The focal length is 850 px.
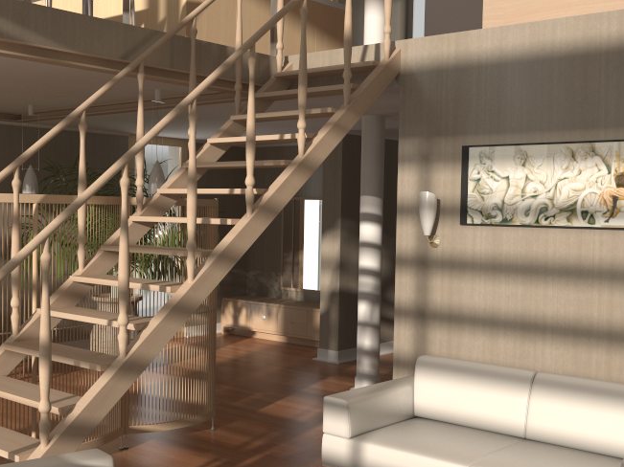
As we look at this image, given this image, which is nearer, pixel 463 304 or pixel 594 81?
pixel 594 81

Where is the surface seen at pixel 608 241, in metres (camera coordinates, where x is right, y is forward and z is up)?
(1.63, 4.74, -0.05)

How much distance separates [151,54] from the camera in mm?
5192

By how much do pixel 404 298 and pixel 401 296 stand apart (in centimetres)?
3

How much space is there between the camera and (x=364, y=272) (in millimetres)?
7341

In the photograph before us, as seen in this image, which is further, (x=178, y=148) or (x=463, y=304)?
(x=178, y=148)

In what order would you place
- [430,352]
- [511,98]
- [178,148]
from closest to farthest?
[511,98], [430,352], [178,148]

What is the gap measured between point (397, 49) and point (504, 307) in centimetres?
181

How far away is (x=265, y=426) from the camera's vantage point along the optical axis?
616 centimetres

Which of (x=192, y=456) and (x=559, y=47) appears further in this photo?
(x=192, y=456)

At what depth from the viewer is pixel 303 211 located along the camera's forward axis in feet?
34.3

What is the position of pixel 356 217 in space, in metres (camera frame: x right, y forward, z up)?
(0.46, 8.96, 0.17)

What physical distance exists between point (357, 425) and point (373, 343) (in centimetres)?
284

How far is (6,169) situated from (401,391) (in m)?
2.50

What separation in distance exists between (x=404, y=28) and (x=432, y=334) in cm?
919

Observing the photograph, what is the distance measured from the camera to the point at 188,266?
4.24 m

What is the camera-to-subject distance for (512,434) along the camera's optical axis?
4.55 meters

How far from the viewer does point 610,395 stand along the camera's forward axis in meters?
4.28

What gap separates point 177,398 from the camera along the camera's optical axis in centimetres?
697

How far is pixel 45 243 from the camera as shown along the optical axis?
11.8ft

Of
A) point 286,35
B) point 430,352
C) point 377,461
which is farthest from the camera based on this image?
point 286,35

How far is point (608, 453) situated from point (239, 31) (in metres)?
3.49

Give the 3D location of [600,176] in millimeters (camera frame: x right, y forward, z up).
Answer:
(1587, 4744, 313)
